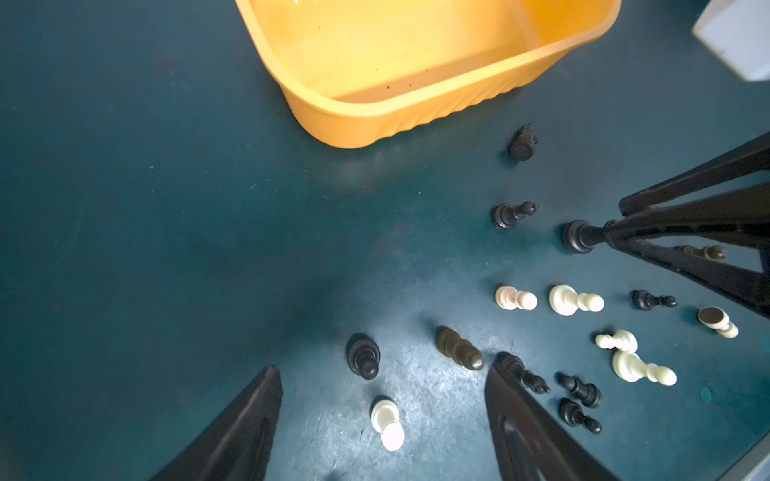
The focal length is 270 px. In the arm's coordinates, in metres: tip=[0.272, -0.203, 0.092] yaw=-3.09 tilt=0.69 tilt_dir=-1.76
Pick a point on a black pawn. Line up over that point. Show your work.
Black pawn: pixel (363, 358)
Spot straight below the gripper: (359, 347)
Error right in the image ≈ 0.002 m
Error up in the image ≈ -0.003 m
Image right, in the arm's axes = (cos(yaw), sin(yaw)) = (cos(-3.09), sin(-3.09)) = (-0.999, -0.052)
Image up, in the arm's axes = (-sin(yaw), cos(yaw)) = (0.052, -0.999)
Move = error right * image right + error up * image up = 0.002 * (-0.999, -0.052) + (-0.003) * (0.052, -0.999) = (-0.002, 0.003) m
Goal = tip + move = (0.272, -0.203) + (-0.002, 0.003) = (0.270, -0.200) m
Length of the move = sqrt((-0.002)^2 + 0.003^2) = 0.004 m
Lined up already (within 0.02 m)? 0.004 < 0.02, so yes
